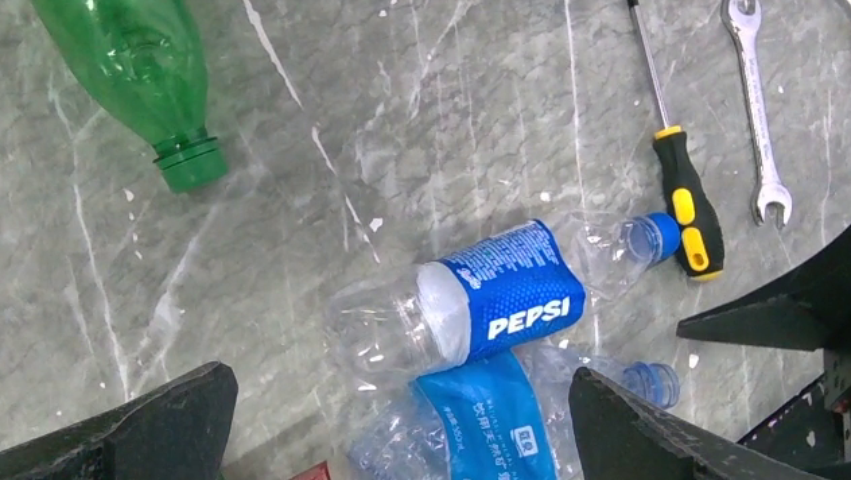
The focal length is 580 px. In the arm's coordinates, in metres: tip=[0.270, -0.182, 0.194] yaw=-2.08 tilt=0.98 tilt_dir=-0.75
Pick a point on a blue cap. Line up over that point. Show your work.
Blue cap: at (665, 223)
Spot straight below the gripper: (302, 356)
Error right in the image ≈ 0.220 m
Error up in the image ≈ 0.085 m
Image right, in the arm's axes = (cos(yaw), sin(yaw)) = (cos(-2.08), sin(-2.08)) = (-0.487, -0.873)
Image up, in the arm's axes = (-sin(yaw), cos(yaw)) = (0.873, -0.487)
Move = error right × image right + error up × image up = 0.220 × (-0.487, -0.873) + 0.085 × (0.873, -0.487) = (-0.033, -0.233) m
Goal = tip + move = (0.270, -0.182) + (-0.033, -0.233) = (0.237, -0.415) m
Distance to move = √((-0.033)² + (-0.233)²) = 0.235 m
Lined up before the move (within 0.02 m)? 0.235 ≥ 0.02, so no
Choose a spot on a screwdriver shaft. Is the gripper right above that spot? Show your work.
Screwdriver shaft: at (665, 119)
Spot straight below the gripper: (302, 356)
Error right in the image ≈ 0.237 m
Error up in the image ≈ 0.160 m
Image right, in the arm's axes = (cos(yaw), sin(yaw)) = (cos(-2.08), sin(-2.08)) = (-0.487, -0.873)
Image up, in the arm's axes = (-sin(yaw), cos(yaw)) = (0.873, -0.487)
Move = error right × image right + error up × image up = 0.237 × (-0.487, -0.873) + 0.160 × (0.873, -0.487) = (0.024, -0.285) m
Goal = tip + move = (0.270, -0.182) + (0.024, -0.285) = (0.294, -0.467) m
Distance to move = √(0.024² + (-0.285)²) = 0.286 m
Lined up (within 0.02 m)? 0.286 ≥ 0.02, so no
